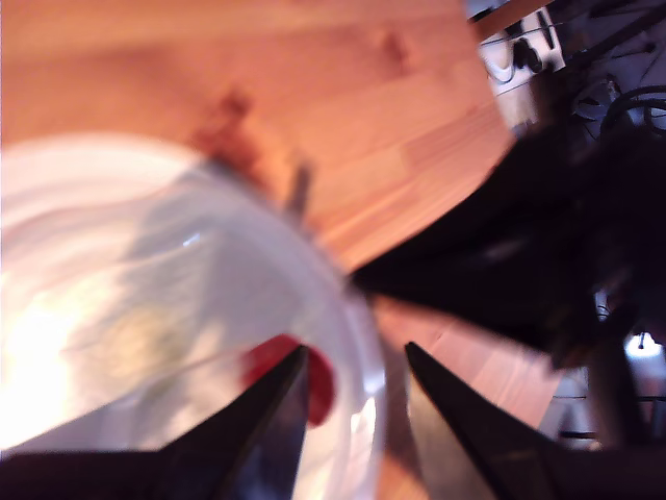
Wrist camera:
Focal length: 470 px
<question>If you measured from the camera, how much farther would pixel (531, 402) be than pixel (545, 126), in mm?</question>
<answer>The gap is 247 millimetres.</answer>
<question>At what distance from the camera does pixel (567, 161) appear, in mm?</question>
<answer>166 millimetres, roughly.</answer>
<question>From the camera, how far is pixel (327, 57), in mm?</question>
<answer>Roughly 324 millimetres.</answer>
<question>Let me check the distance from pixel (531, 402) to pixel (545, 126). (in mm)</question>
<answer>319 millimetres</answer>
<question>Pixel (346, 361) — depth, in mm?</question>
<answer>Approximately 275 millimetres.</answer>
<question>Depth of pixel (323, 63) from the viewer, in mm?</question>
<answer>About 320 millimetres from the camera.</answer>
